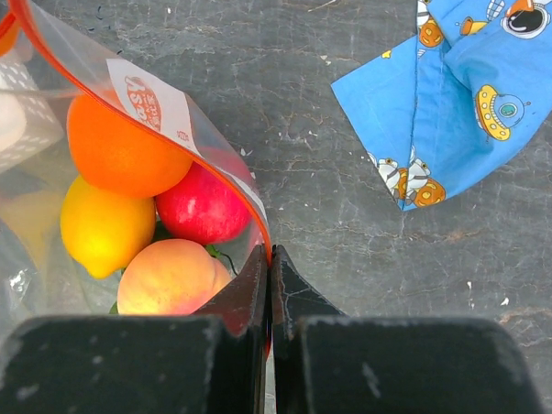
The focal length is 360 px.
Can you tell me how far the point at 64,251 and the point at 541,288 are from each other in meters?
0.52

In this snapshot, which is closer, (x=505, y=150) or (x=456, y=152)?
(x=505, y=150)

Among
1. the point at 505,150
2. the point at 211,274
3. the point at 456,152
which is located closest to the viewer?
the point at 211,274

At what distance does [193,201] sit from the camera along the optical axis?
9.64 inches

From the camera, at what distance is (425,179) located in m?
0.38

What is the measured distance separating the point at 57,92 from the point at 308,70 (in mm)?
244

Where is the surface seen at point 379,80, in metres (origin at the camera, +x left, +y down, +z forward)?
(-0.107, -0.132, 0.372)

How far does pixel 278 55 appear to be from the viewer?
1.197ft

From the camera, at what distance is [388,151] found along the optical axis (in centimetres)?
37.7

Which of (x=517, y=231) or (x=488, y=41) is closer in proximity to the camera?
(x=488, y=41)

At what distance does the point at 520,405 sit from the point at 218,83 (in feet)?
1.21

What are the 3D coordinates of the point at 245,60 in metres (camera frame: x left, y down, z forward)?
(0.031, -0.148, 0.362)

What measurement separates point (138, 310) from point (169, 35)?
0.27 meters

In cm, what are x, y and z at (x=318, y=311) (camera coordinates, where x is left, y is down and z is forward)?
(-1.0, 2.4, 8.1)

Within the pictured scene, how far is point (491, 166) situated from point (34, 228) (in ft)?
1.48

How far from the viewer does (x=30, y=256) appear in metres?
0.35

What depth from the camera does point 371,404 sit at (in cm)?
2.9

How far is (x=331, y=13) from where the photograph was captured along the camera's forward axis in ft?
1.21

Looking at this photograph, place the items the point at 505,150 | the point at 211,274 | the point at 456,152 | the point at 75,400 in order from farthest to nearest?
the point at 456,152 → the point at 505,150 → the point at 211,274 → the point at 75,400

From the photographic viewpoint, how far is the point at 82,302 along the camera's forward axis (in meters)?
0.36

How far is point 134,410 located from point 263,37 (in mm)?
384

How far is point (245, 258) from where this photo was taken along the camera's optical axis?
366 mm

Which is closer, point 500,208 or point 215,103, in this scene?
point 215,103
